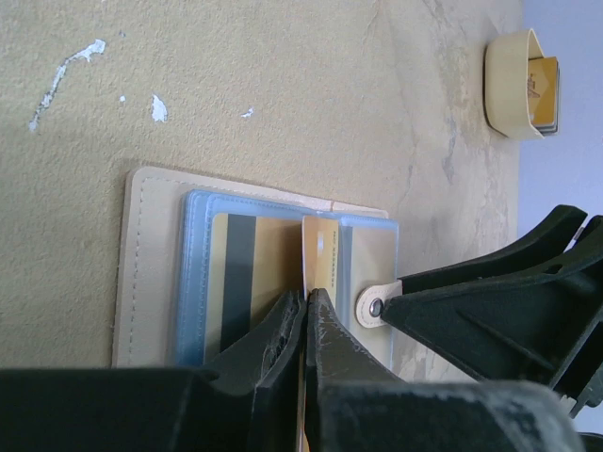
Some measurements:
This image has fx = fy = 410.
In this photo, of the spot at pixel (228, 308) and the gold credit card near (320, 252), the one closer to the camera is the spot at pixel (228, 308).
Seen from the camera, the spot at pixel (488, 358) lies at a depth of 186 mm.
In the real scene, the gold credit card near (320, 252) and the spot at pixel (479, 290) are separated by 77 mm, point to point.
